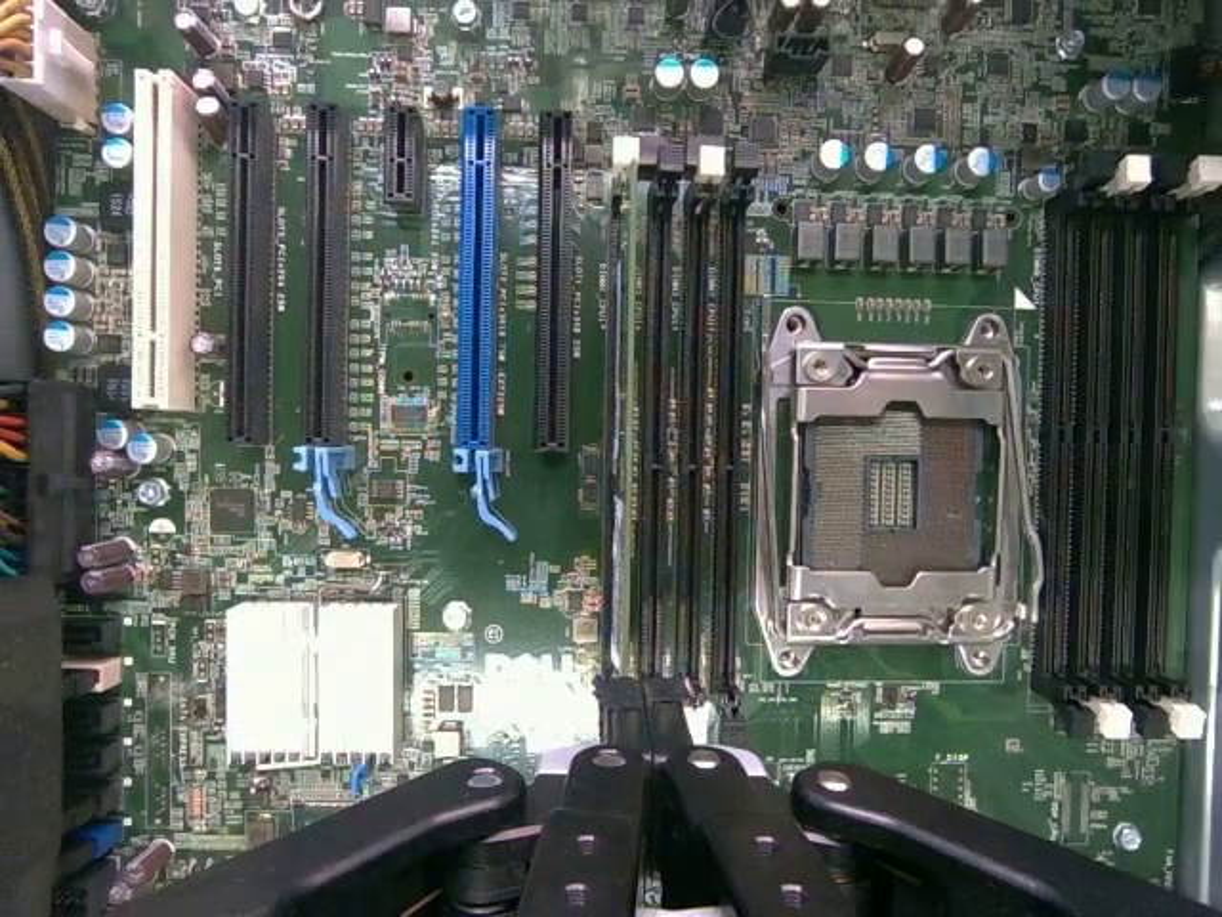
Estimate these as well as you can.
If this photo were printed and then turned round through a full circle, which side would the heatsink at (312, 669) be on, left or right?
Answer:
Left.
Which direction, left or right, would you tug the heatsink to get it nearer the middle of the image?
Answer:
Right.
